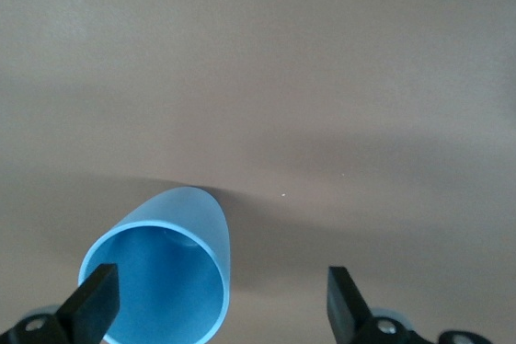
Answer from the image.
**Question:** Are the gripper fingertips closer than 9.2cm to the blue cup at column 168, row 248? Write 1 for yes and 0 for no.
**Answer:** 0

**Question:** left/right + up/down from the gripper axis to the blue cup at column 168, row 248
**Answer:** left by 5.2cm; down by 3.5cm

